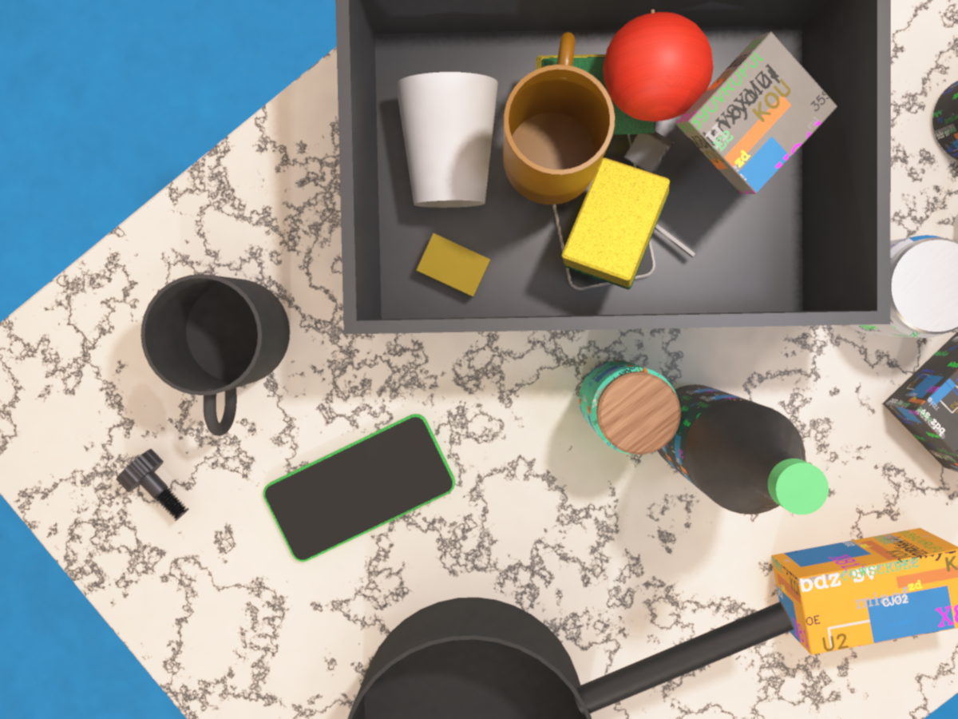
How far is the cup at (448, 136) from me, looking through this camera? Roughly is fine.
31 in

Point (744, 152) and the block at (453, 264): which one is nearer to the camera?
Point (744, 152)

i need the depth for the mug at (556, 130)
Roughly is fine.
31 in

